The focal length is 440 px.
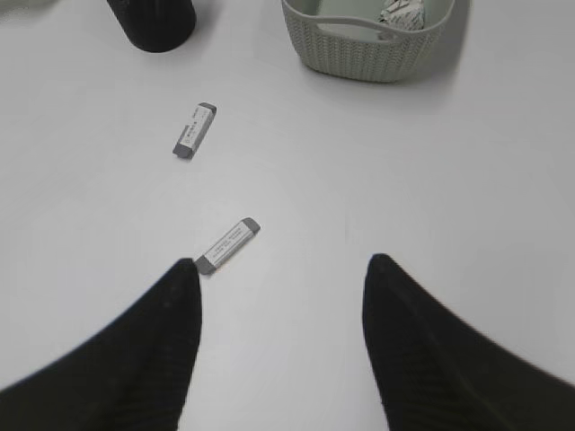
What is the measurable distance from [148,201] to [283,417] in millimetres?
219

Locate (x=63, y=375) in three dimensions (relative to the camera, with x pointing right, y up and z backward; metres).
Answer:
(-0.035, -0.027, -0.069)

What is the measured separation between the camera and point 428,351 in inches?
3.01

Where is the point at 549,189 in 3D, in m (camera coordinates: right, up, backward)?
(0.228, 0.009, -0.391)

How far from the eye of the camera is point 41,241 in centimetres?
40.3

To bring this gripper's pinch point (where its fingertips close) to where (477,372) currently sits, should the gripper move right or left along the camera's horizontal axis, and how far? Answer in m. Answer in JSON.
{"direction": "right", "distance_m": 0.030}

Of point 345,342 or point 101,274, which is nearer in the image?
point 345,342

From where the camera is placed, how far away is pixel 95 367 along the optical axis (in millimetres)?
71

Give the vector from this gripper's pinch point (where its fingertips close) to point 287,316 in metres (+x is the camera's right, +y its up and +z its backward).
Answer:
(0.000, -0.072, -0.246)

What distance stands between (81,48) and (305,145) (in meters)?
0.27

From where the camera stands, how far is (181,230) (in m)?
0.40

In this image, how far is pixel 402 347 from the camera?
90 mm

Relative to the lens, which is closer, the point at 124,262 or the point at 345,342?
the point at 345,342

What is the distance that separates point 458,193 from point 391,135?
81mm

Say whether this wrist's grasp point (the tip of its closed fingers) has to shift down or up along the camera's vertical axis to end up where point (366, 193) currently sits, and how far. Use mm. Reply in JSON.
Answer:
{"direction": "up", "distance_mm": 30}

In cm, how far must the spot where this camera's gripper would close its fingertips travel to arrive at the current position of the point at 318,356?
25.5

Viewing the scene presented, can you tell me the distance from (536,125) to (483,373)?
40.8 cm

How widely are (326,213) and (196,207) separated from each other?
119 millimetres

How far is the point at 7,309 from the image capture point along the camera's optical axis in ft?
1.26

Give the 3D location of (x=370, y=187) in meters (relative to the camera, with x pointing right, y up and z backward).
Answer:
(0.074, 0.011, -0.401)

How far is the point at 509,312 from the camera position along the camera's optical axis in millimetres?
357

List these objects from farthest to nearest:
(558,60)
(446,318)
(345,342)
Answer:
(558,60) > (345,342) > (446,318)

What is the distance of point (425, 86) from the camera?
432 millimetres

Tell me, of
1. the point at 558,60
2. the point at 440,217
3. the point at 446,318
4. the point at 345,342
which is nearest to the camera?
the point at 446,318

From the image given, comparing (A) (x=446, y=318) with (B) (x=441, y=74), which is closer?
(A) (x=446, y=318)

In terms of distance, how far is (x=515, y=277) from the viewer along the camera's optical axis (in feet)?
1.20

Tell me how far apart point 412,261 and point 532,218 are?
0.363 ft
